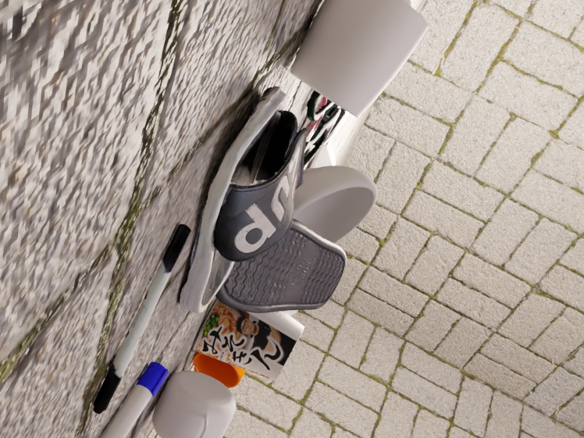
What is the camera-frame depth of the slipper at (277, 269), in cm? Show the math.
Opposite edges: (297, 221), (244, 311)
Physical size across the line of sight ≈ 12.1 cm
Size in the image = √((297 − 244)² + (311 − 221)²) = 104 px
Focal length ≈ 720 px
Distance = focal length × physical size ÷ size in the image = 720 × 12.1 ÷ 104 = 83.8 cm
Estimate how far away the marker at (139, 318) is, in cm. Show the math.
Opposite edges: (186, 225), (95, 413)
Physical size across the line of sight ≈ 14.5 cm
Size in the image = √((186 − 95)² + (413 − 225)²) = 209 px
Distance = focal length × physical size ÷ size in the image = 720 × 14.5 ÷ 209 = 50.0 cm
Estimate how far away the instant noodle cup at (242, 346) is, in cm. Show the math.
Opposite edges: (206, 320), (291, 351)
Physical size across the line of sight ≈ 12.6 cm
Size in the image = √((291 − 206)² + (351 − 320)²) = 90 px
Distance = focal length × physical size ÷ size in the image = 720 × 12.6 ÷ 90 = 100.8 cm
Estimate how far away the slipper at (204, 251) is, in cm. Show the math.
Opposite edges: (270, 88), (198, 312)
Physical size across the line of sight ≈ 19.1 cm
Size in the image = √((270 − 198)² + (312 − 88)²) = 235 px
Distance = focal length × physical size ÷ size in the image = 720 × 19.1 ÷ 235 = 58.5 cm
